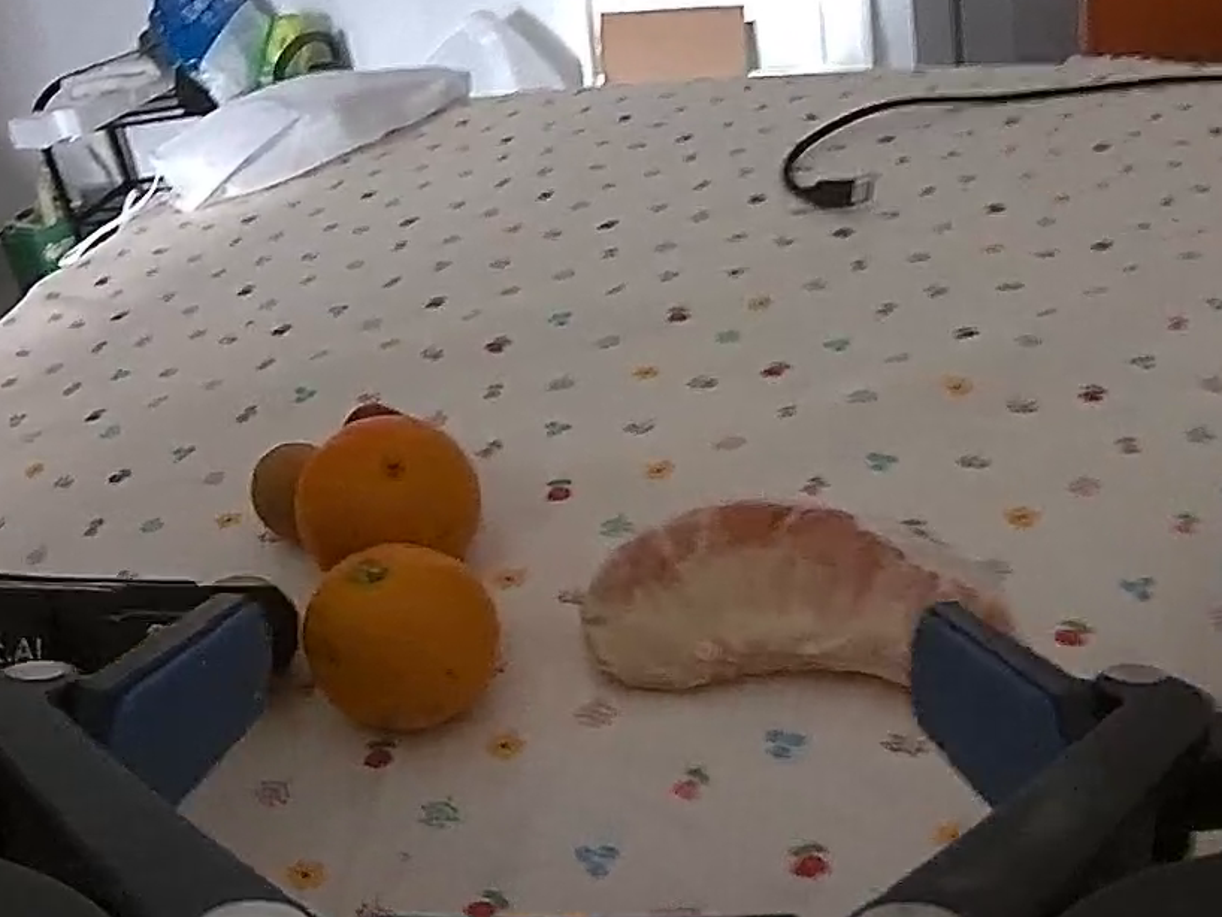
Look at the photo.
The orange at pixel (399, 626) less wide than 2 centimetres? Reply YES or NO.

NO

what depth is the orange at pixel (399, 626) at
A rough figure will do. Spell it out.

twenty-one centimetres

